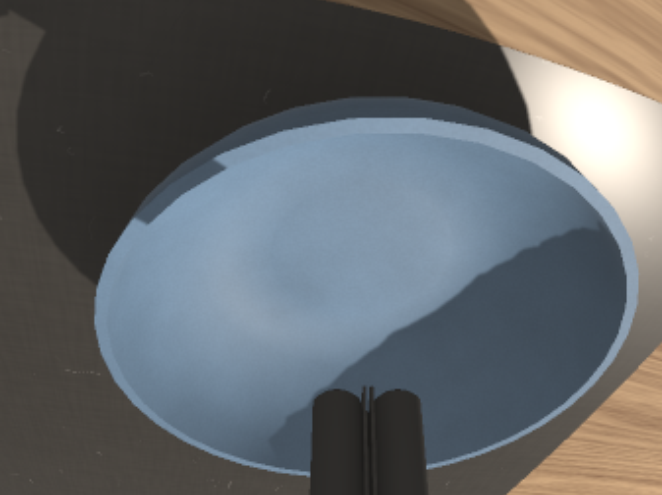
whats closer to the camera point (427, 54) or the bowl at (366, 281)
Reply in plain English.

Measured from the camera, the closer of point (427, 54) and the bowl at (366, 281) is point (427, 54).

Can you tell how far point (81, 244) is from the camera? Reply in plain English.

Along the camera's viewing axis, point (81, 244) is 6.4 in out.

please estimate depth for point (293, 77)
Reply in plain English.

In camera coordinates, point (293, 77) has a depth of 5.2 in.

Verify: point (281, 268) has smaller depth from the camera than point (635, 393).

yes

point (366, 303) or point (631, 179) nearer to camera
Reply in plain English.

Out of point (366, 303) and point (631, 179), closest to the camera is point (631, 179).

